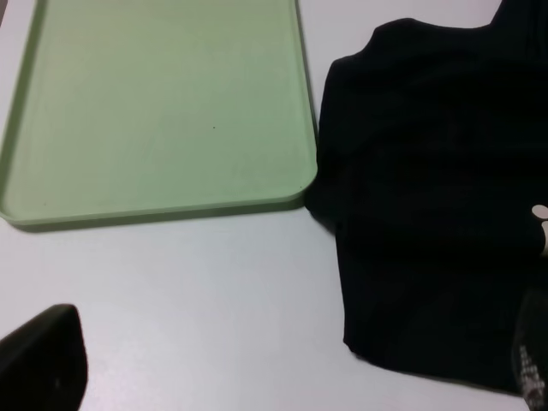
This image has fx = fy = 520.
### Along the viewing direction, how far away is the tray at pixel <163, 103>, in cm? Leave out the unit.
47.2

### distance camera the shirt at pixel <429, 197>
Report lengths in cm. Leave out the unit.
39.2

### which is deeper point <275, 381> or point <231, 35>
point <231, 35>

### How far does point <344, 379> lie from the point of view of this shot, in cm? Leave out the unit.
34.1

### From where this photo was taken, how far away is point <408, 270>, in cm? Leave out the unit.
37.3

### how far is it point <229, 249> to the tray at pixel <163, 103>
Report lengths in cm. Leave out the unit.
16.2

